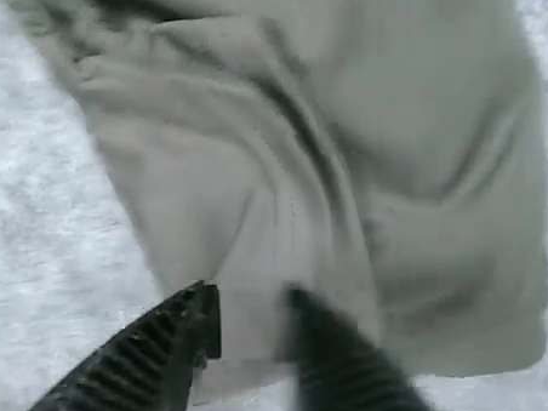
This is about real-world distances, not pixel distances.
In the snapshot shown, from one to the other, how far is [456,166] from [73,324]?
5.98 inches

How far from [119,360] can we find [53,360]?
0.457 feet

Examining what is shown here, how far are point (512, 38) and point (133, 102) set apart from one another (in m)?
0.112

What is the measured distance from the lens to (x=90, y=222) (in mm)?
194

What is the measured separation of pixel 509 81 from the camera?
164mm

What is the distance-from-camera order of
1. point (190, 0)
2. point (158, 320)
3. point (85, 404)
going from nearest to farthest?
point (85, 404) < point (158, 320) < point (190, 0)

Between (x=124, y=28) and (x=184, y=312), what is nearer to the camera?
(x=184, y=312)

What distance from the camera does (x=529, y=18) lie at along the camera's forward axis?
0.554ft

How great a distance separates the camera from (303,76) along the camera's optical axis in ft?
0.521

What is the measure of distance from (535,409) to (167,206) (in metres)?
0.179

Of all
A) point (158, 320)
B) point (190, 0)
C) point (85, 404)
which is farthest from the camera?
point (190, 0)

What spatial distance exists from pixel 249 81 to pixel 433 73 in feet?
0.172

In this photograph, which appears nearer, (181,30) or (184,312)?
(184,312)

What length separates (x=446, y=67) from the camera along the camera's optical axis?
0.160m

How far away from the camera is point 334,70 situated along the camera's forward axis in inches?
6.22

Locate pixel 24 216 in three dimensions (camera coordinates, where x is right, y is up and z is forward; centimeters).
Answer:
(-8.9, -0.4, 19.3)

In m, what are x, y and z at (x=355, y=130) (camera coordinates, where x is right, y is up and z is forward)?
(0.024, 0.022, 0.163)

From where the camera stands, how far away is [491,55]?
0.162m

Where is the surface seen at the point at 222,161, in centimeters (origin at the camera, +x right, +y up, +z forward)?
(-1.6, 1.3, 16.7)

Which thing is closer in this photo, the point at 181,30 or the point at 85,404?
the point at 85,404

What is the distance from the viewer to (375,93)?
0.525ft

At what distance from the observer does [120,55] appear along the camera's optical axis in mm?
162

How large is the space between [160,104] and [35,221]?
2.72 inches
